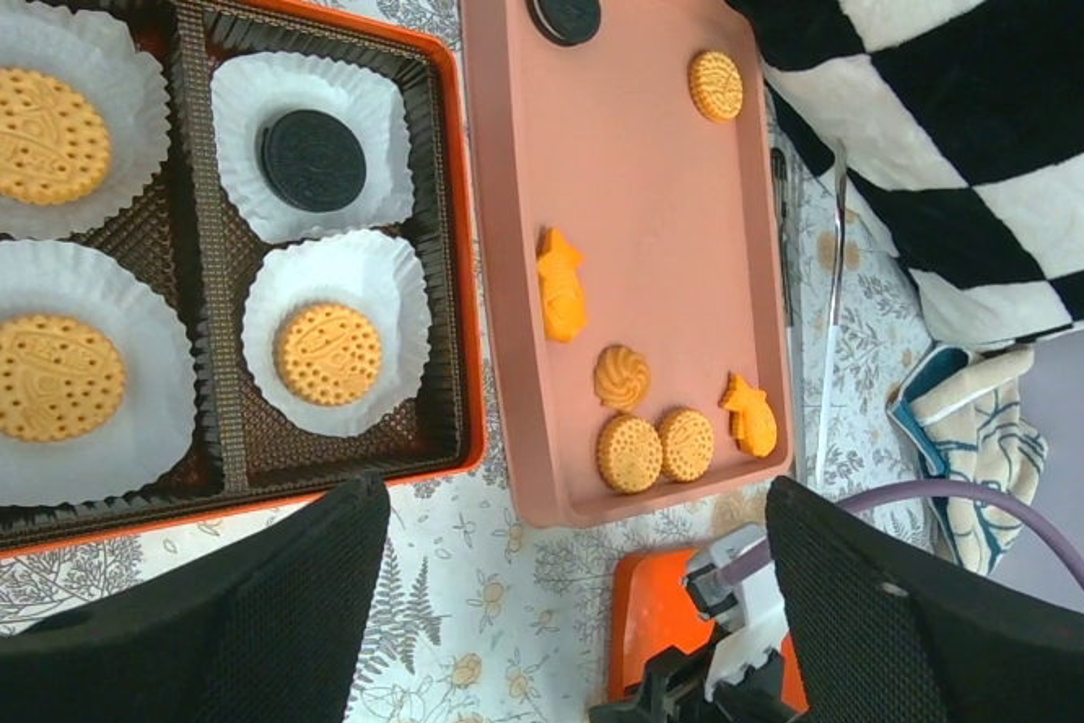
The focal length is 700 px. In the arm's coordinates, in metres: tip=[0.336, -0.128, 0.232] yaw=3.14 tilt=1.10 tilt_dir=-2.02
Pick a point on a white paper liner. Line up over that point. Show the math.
White paper liner: at (4, 280)
Where the gripper would land: (270, 460)
Offset right in the picture ~ -0.096 m
Offset up in the picture ~ 0.066 m
Picture right, in the arm's axes = (cos(yaw), sin(yaw)) = (cos(3.14), sin(3.14)) = (-1.000, 0.002)
Picture up, in the arm's axes = (-sin(yaw), cos(yaw)) = (-0.002, -1.000)
Move = offset right * picture right + offset up * picture up = -0.096 * (-1.000, 0.002) + 0.066 * (-0.002, -1.000) = (0.096, -0.066) m
Goal = tip + move = (0.336, -0.128) + (0.096, -0.066) = (0.432, -0.194) m
Distance to move = sqrt(0.096**2 + (-0.066)**2) = 0.116 m
Lined up already (within 0.02 m)? 0.116 >= 0.02, so no
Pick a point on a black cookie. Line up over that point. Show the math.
Black cookie: at (310, 147)
Where the gripper would land: (270, 460)
Offset right in the picture ~ 0.010 m
Offset up in the picture ~ 0.143 m
Picture right, in the arm's axes = (cos(yaw), sin(yaw)) = (cos(3.14), sin(3.14)) = (-1.000, 0.002)
Picture up, in the arm's axes = (-sin(yaw), cos(yaw)) = (-0.002, -1.000)
Move = offset right * picture right + offset up * picture up = 0.010 * (-1.000, 0.002) + 0.143 * (-0.002, -1.000) = (-0.010, -0.143) m
Goal = tip + move = (0.336, -0.128) + (-0.010, -0.143) = (0.326, -0.271) m
Distance to move = sqrt((-0.010)**2 + (-0.143)**2) = 0.143 m
Lined up already (within 0.02 m)? 0.143 >= 0.02, so no
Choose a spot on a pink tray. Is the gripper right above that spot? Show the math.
Pink tray: at (603, 158)
Where the gripper would land: (270, 460)
Offset right in the picture ~ 0.186 m
Offset up in the picture ~ 0.182 m
Picture right, in the arm's axes = (cos(yaw), sin(yaw)) = (cos(3.14), sin(3.14)) = (-1.000, 0.002)
Picture up, in the arm's axes = (-sin(yaw), cos(yaw)) = (-0.002, -1.000)
Move = offset right * picture right + offset up * picture up = 0.186 * (-1.000, 0.002) + 0.182 * (-0.002, -1.000) = (-0.186, -0.182) m
Goal = tip + move = (0.336, -0.128) + (-0.186, -0.182) = (0.150, -0.310) m
Distance to move = sqrt((-0.186)**2 + (-0.182)**2) = 0.260 m
Lined up (within 0.02 m)? 0.260 >= 0.02, so no
